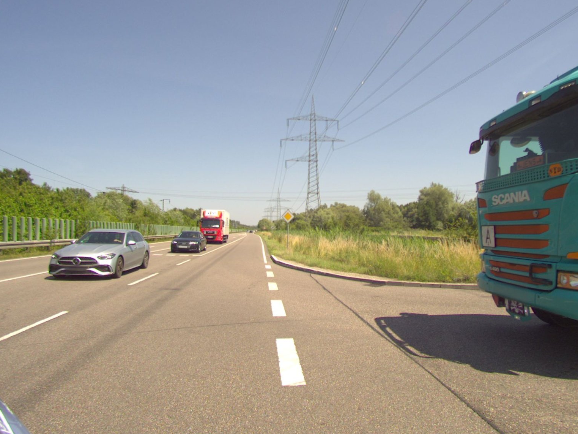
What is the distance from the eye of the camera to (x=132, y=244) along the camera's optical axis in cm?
1274

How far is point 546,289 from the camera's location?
14.0 feet

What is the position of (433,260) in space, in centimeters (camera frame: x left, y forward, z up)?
(-497, 1291, -145)

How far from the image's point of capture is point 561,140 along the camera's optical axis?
5764 millimetres

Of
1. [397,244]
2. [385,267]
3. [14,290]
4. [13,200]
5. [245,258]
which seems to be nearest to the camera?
[14,290]

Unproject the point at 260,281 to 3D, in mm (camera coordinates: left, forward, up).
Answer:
(872, 11712, -1945)

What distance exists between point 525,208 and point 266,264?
47.8 feet

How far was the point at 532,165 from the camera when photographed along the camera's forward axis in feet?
15.8

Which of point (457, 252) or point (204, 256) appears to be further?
point (204, 256)

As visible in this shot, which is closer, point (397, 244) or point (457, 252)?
point (457, 252)

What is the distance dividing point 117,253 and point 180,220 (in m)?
63.6

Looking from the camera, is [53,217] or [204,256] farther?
[53,217]

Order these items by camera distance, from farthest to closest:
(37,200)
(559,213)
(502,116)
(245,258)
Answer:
(37,200) > (245,258) > (502,116) > (559,213)

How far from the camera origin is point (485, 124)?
5.65m

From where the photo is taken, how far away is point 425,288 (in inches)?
397

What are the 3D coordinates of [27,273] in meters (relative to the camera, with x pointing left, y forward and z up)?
(8.47, 12.42, -1.79)

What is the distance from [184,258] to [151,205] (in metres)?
42.2

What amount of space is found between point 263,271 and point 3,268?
9.35m

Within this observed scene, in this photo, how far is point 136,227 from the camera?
37.7 meters

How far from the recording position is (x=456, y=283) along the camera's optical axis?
1035 cm

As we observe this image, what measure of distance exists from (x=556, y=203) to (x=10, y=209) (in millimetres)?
27522

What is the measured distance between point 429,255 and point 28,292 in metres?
12.7

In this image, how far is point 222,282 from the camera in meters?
11.5
